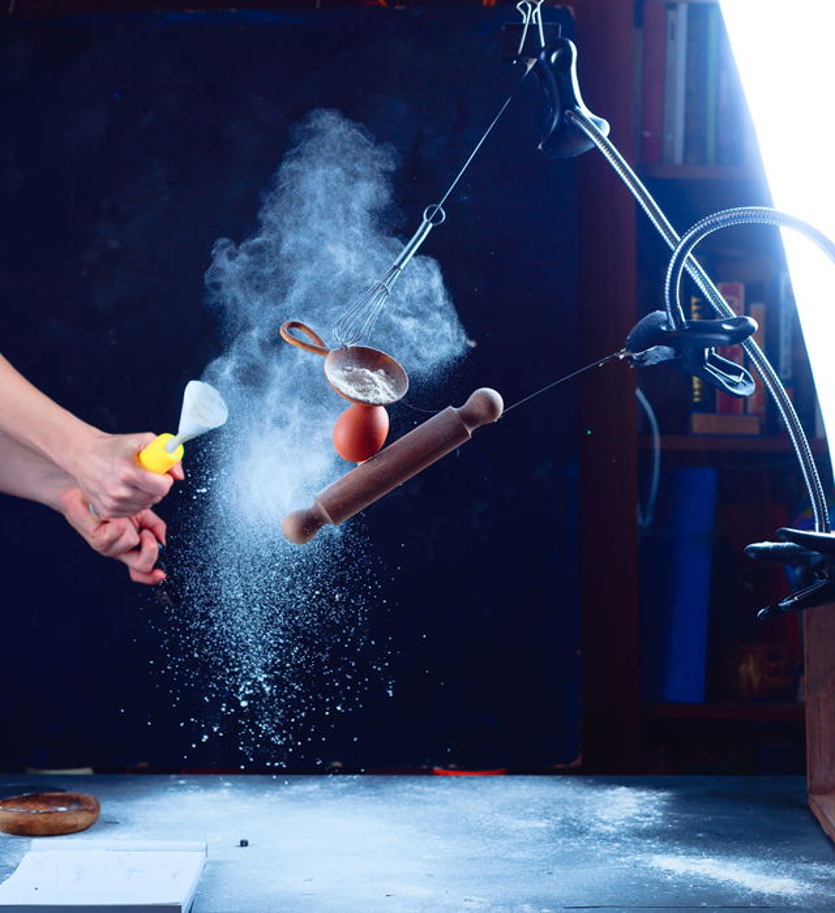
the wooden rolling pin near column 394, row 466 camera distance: 130 centimeters.
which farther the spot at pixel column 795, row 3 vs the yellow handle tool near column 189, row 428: The spot at pixel column 795, row 3.
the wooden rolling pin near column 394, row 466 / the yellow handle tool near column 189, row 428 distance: 17 centimeters.
